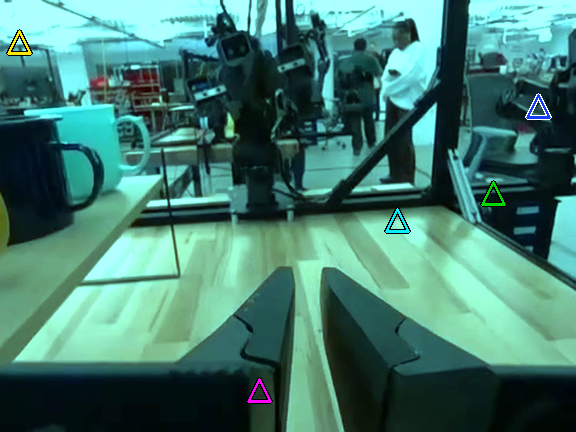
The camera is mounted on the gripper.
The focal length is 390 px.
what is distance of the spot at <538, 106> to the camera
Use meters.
0.870 m
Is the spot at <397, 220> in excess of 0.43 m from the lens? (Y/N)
Y
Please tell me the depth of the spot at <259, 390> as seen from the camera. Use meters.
0.037 m
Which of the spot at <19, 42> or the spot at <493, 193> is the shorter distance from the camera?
The spot at <493, 193>
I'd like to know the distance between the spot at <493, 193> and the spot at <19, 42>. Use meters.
5.072 m
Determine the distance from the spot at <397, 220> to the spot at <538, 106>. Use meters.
0.447 m
